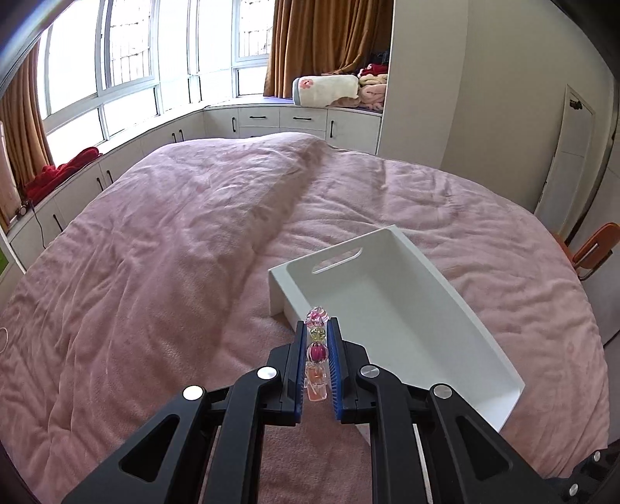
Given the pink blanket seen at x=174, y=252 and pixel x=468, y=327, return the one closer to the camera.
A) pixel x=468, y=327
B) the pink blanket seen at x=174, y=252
A) pixel x=468, y=327
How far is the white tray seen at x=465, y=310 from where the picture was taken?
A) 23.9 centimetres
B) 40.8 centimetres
A) 23.9 centimetres
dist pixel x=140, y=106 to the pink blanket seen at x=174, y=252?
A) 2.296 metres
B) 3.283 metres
A) 2.296 metres
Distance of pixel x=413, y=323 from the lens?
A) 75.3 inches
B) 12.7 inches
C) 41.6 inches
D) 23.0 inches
B) 12.7 inches
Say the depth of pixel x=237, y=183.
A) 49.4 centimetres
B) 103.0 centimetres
A) 49.4 centimetres
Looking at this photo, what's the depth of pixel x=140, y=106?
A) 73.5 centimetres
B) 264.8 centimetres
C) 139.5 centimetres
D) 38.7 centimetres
C) 139.5 centimetres
